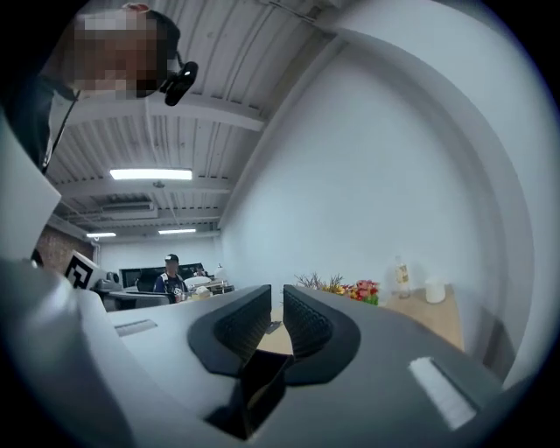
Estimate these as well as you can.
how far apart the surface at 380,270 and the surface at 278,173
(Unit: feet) The segment joining the surface at 380,270 and the surface at 278,173 has a length of 4.4 ft.
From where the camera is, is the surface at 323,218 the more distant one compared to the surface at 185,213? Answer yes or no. No.
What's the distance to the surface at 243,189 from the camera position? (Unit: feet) The surface at 243,189 sits 7.9 ft from the camera.
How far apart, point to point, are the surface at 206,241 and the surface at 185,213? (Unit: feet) Straight-line distance, the surface at 206,241 to the surface at 185,213: 4.4 ft.
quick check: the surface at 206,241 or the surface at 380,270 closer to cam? Looking at the surface at 206,241 and the surface at 380,270, what sits nearer the lens is the surface at 380,270.
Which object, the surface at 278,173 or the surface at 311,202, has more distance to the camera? Of the surface at 278,173 and the surface at 311,202, the more remote from the camera is the surface at 278,173.
